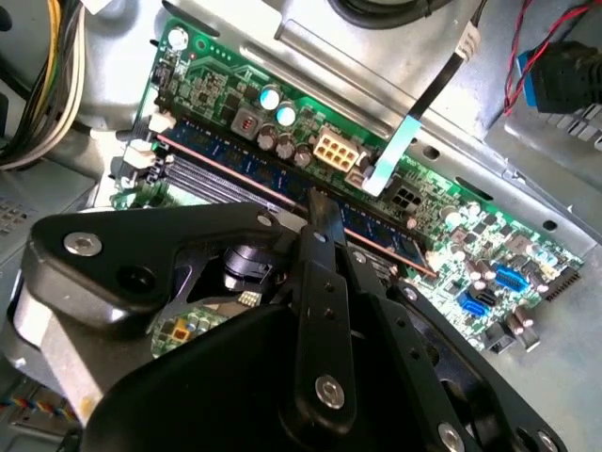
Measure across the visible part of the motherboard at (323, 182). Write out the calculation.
Physical size: about 24.1 cm
Opposite edges: (141, 111), (575, 280)
Size in the image = sqrt((575 - 141)^2 + (280 - 111)^2) = 466 px
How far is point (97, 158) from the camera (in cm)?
18.8
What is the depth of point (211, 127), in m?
0.17
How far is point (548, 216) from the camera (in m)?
0.20
